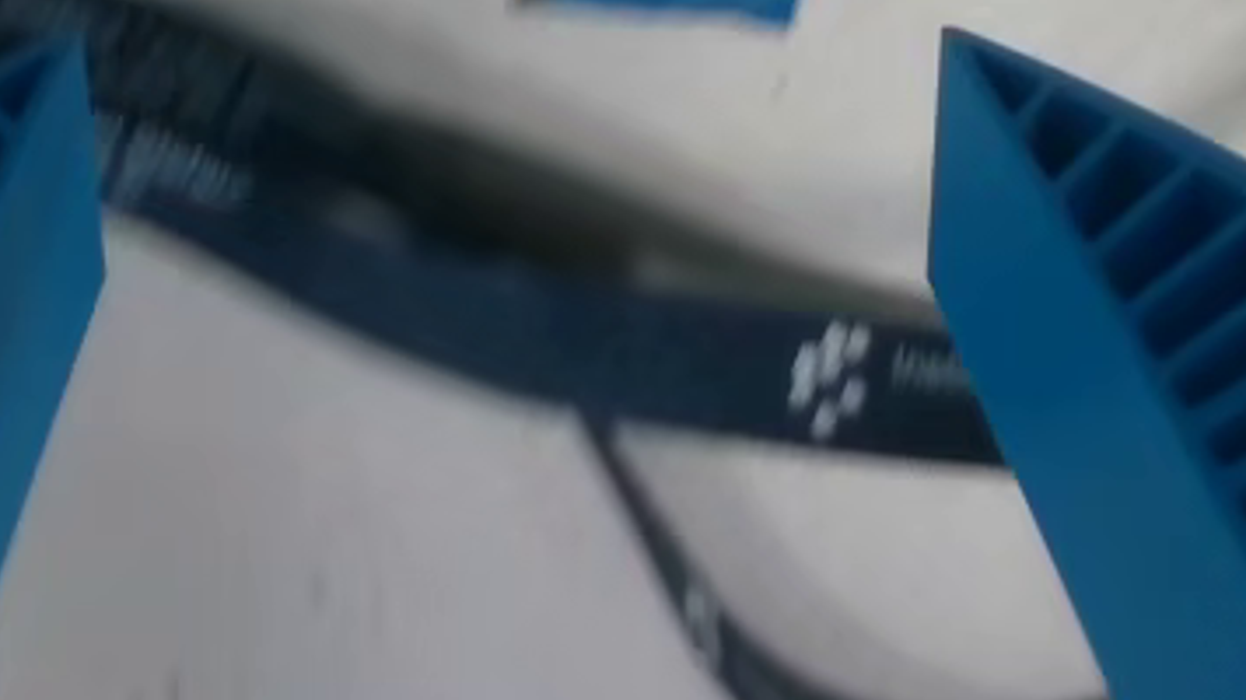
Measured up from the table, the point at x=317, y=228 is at 0.6 inches.
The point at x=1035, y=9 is 0.0 inches above the table.
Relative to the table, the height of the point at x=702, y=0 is 0.9 inches.
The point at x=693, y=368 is 0.7 inches above the table.
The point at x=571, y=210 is 0.0 inches above the table.
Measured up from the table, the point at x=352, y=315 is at 0.7 inches.
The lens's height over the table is 10.6 inches.
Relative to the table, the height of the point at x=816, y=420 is 0.6 inches.
